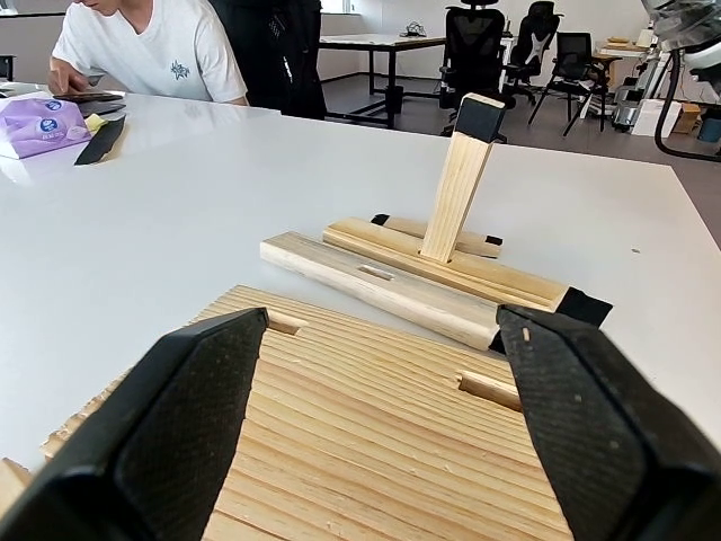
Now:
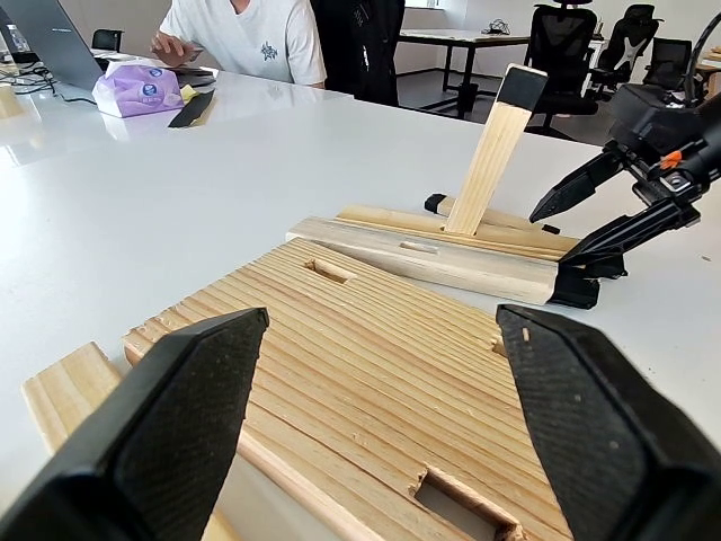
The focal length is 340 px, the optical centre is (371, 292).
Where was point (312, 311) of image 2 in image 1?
[264, 374]
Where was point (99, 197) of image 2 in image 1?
out of view
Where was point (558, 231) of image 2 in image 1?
[500, 242]
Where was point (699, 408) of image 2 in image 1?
hidden
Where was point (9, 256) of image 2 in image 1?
out of view
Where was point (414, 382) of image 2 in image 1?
[385, 443]
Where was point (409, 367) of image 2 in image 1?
[378, 426]
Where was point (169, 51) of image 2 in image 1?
[69, 77]
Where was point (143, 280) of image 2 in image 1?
[60, 359]
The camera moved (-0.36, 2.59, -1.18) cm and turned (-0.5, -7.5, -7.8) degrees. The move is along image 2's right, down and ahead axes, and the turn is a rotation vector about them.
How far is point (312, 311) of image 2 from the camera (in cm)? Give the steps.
Same point in image 1: (264, 374)
Lens distortion: small
Corrected for the turn = (264, 374) rotated by (0.5, 7.5, 7.8) degrees = (302, 356)
Shift in y = 356 - 311 = 45 px
Pixels from centre = 356 - 292 = 64 px
Depth = (focal length · move down - pixels from centre · move ahead) / shift = (340 · 2.59 - 64 · (-1.18)) / 45 = (880.6 - (-75.52)) / 45 = 956.12 / 45 = 21.2 cm
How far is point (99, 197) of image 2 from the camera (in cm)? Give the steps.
Same point in image 1: out of view, so can't triangulate
Depth by eye ≈ 36.8 cm
